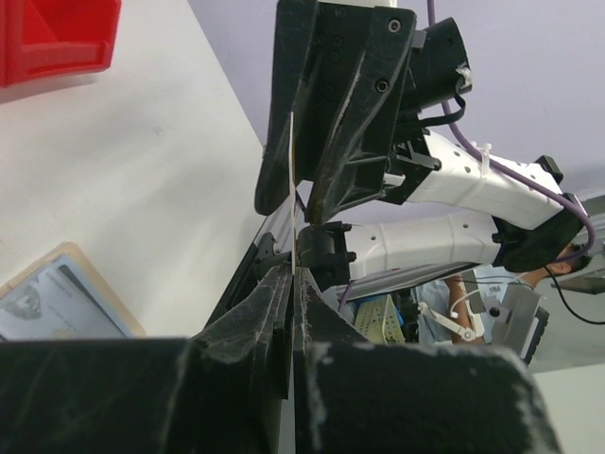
Input: Tell me how far into the scene the surface at (526, 337) sits, measured from the camera. Roughly is fine.
Output: about 659 mm
Input: Range to the surface at (65, 121)? Roughly is fine.
Output: about 328 mm
Input: how far away is the surface at (372, 288) from the camera in this shot
Roughly is fine.
Output: about 787 mm
Input: i need the depth for the surface at (435, 248)
Roughly is fine.
Output: about 470 mm
Input: which of the surface at (175, 359) and the surface at (127, 82) does the camera see from farther away
Output: the surface at (127, 82)
Input: The surface at (332, 23) is how far from the camera? Roughly is fine.
Output: about 192 mm
Input: how far between the surface at (435, 248) and the surface at (175, 359)
Roughly is fine.
Output: about 471 mm
